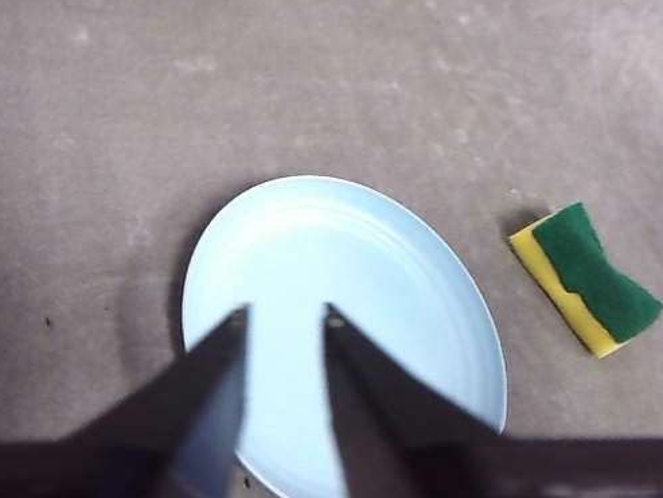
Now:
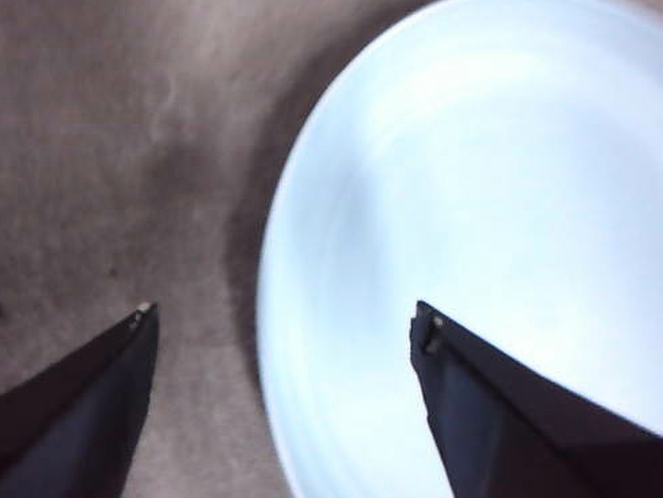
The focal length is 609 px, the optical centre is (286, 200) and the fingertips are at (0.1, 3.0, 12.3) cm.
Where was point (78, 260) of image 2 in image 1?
[89, 300]
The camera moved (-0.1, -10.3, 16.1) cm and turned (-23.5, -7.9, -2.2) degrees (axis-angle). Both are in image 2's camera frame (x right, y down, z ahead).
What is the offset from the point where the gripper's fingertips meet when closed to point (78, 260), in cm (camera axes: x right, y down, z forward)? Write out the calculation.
Match in image 1: (89, 300)
Lens distortion: small
Without the rotation = (89, 300) rotated by (23.5, 7.9, 2.2) degrees = (178, 41)
Shift in y = 41 - 260 = -219 px
Pixels from centre = 41 - 200 = -159 px
Depth = (focal length * move down - pixels from centre * move ahead) / shift = (609 * (-10.3) - (-159) * 16.1) / (-219) = (-6272.7 - (-2559.9)) / (-219) = -3712.8 / (-219) = 17.0 cm
Right of the camera = (x - centre x) * depth / focal length = (78 - 286) * 17.0 / 609 = -5.8 cm
Down from the camera = (y - centre y) * depth / focal length = (260 - 200) * 17.0 / 609 = 1.7 cm
From the fingertips = (right, down, depth) - fingertips = (-5.8, 1.7, 17.0) - (0.1, 3.0, 12.3) = (-5.9, -1.3, 4.7) cm
Between the fingers? no
